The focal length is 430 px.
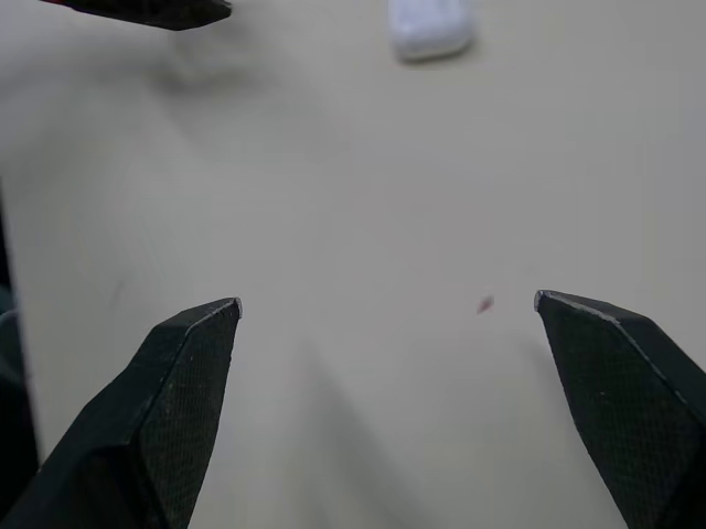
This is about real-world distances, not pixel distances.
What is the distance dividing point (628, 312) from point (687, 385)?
0.065ft

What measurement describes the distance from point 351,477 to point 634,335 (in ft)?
0.289

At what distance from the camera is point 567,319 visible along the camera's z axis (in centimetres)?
9.0

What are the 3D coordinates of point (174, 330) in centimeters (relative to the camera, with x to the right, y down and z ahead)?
(-3.2, 1.1, 7.6)

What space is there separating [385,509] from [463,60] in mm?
231

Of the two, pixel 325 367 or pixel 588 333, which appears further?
pixel 325 367

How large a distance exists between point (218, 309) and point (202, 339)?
12 millimetres

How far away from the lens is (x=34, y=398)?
169 millimetres

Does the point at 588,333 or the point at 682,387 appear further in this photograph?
the point at 588,333

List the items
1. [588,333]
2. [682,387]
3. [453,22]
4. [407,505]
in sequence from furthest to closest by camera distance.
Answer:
1. [453,22]
2. [407,505]
3. [588,333]
4. [682,387]

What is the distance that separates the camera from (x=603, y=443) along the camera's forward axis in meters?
0.076

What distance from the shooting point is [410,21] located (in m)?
0.235

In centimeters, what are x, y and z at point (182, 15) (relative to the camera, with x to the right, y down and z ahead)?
(-9.2, -13.3, 22.8)

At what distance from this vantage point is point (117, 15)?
22.8 centimetres

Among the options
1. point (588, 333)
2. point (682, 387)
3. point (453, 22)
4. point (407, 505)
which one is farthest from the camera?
point (453, 22)

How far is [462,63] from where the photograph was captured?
243 mm

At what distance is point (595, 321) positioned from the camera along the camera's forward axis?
7.9 centimetres

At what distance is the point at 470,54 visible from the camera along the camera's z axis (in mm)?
247

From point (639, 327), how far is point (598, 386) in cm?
1.3

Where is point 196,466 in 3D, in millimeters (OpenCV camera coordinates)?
(-27, 35, 73)

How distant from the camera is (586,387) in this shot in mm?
82

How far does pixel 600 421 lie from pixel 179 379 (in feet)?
0.242
